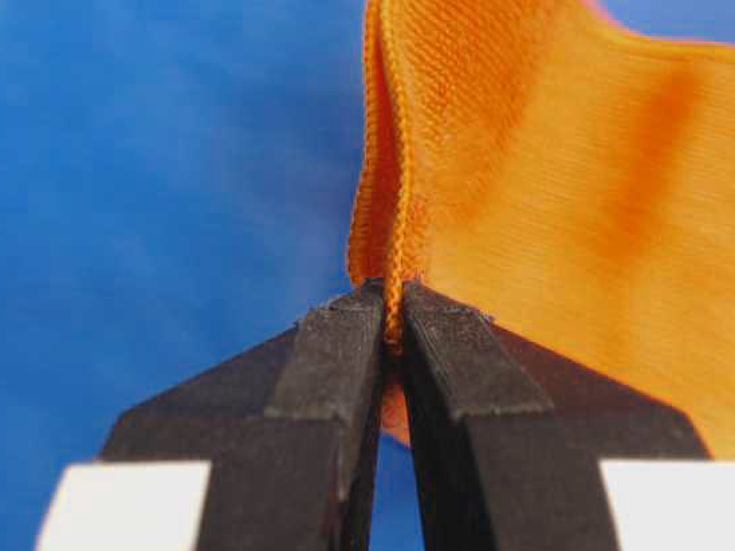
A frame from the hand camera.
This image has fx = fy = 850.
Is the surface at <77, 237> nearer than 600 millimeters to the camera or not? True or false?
true
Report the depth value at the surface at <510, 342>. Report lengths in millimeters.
105
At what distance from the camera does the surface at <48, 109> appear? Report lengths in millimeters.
289
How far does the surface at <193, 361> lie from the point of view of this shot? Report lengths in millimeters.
251
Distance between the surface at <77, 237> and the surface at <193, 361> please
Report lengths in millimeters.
60
